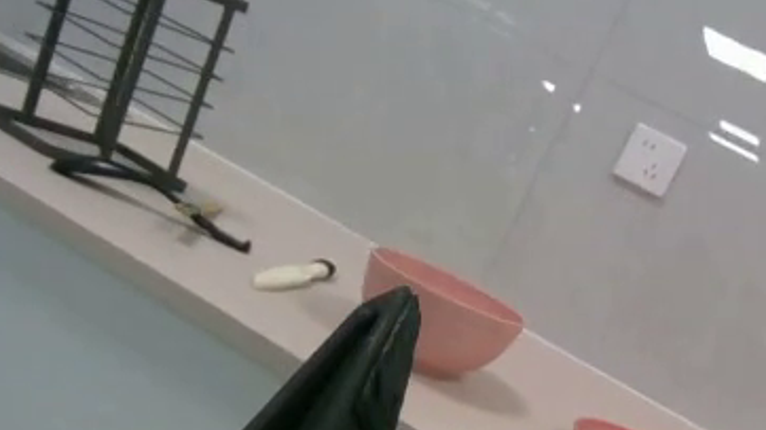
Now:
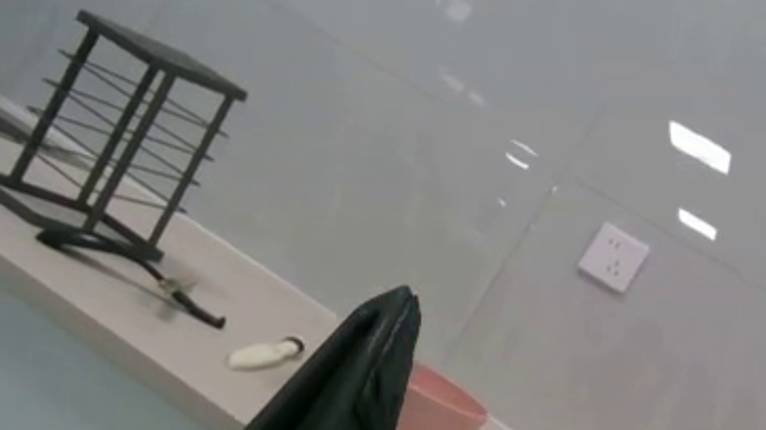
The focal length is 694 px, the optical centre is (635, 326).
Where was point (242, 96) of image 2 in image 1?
[243, 6]
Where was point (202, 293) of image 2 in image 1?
[226, 219]
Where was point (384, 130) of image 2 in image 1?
[399, 42]
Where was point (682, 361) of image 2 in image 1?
[726, 264]
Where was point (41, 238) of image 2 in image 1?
[54, 168]
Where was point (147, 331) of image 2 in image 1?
[169, 256]
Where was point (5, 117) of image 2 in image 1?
[22, 61]
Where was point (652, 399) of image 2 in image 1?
[697, 306]
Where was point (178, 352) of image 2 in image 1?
[201, 274]
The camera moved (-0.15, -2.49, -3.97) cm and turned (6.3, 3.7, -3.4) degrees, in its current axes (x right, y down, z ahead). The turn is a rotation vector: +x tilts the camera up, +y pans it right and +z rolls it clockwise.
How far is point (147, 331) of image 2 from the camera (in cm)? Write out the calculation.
Same point in image 1: (169, 256)
Lens distortion: small
Without the rotation = (169, 256) rotated by (-6.3, -3.7, 3.4) degrees = (108, 301)
Disparity in x = 108 - 147 = -39 px
Pixels from centre = 108 - 635 = -527 px
Depth = (focal length * move right - pixels from centre * move ahead) / disparity = (694 * (-0.15) - (-527) * (-3.97)) / (-39) = (-104.1 - 2092.19) / (-39) = -2196.29 / (-39) = 56.3 cm
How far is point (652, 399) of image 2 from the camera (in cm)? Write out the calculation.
Same point in image 1: (697, 306)
Lens distortion: small
Without the rotation = (697, 306) rotated by (-6.3, -3.7, 3.4) degrees = (651, 385)
Disparity in y = 385 - 399 = -14 px
Pixels from centre = 385 - 326 = 59 px
Depth = (focal length * move down - pixels from centre * move ahead) / disparity = (694 * (-2.49) - 59 * (-3.97)) / (-14) = (-1728.06 - (-234.23)) / (-14) = -1493.83 / (-14) = 106.7 cm
